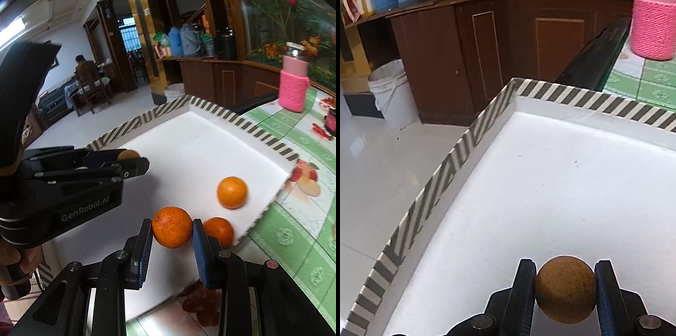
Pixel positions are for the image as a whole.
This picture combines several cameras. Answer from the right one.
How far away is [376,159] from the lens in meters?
1.56

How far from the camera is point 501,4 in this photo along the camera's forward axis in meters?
1.19

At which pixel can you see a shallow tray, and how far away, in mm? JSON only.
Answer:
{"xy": [549, 196], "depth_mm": 197}

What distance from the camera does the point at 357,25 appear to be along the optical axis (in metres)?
1.44

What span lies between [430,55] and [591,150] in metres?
1.35

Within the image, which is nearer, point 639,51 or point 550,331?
point 550,331

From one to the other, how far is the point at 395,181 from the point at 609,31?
4.035ft

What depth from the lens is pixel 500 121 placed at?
0.799 feet

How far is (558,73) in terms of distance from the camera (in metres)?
1.35

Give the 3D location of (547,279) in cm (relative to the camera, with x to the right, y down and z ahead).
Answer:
(1.4, 4.2, 10.2)

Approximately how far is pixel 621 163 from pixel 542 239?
95 mm

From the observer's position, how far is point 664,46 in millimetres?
362

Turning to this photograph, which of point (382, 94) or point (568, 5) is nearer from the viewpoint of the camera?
point (568, 5)

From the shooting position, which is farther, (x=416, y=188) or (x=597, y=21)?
(x=416, y=188)

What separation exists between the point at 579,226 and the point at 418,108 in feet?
5.39

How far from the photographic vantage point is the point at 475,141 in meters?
0.21

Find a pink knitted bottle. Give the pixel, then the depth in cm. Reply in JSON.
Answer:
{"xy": [657, 16], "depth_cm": 33.1}

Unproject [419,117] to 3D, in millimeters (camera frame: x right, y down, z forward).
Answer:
(-551, -315, 1697)

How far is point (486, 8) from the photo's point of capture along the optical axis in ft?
3.89
